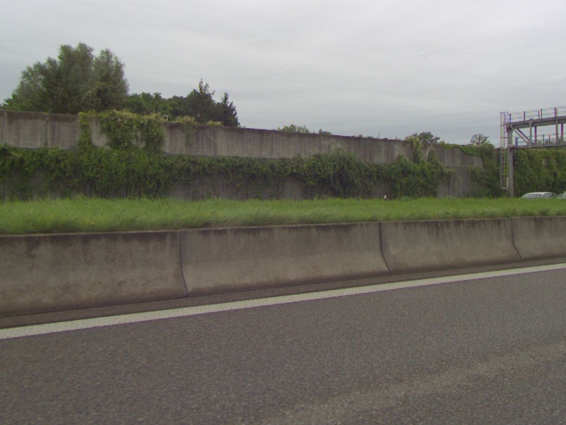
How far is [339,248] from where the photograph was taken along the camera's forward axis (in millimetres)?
8183

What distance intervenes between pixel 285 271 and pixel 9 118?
29.9m

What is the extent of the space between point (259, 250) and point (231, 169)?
1312 inches

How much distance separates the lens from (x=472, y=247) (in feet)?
32.6

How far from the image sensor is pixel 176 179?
37639 millimetres

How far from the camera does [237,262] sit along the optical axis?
7112mm

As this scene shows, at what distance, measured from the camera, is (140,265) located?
20.7 feet

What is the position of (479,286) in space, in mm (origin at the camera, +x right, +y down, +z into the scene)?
(2687, 968, 7566)

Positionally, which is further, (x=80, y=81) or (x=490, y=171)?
(x=490, y=171)

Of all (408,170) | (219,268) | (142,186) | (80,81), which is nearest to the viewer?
(219,268)

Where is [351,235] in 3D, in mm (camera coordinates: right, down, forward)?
(1055, 340, 8290)

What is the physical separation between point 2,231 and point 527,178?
65503mm

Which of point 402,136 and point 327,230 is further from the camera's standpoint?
point 402,136

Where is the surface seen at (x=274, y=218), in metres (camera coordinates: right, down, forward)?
(-0.14, 0.07, 7.68)

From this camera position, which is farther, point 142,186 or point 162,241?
point 142,186

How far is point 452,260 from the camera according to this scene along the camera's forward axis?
9.46m

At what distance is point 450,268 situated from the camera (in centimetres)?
903

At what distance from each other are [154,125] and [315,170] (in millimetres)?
14524

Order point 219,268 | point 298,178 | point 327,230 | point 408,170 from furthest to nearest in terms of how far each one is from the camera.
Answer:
point 408,170 > point 298,178 > point 327,230 > point 219,268

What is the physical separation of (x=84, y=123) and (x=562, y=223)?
2949 cm

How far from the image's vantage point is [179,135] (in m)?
37.8

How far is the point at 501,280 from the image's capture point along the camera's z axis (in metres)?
8.07

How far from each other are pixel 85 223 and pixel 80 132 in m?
29.8
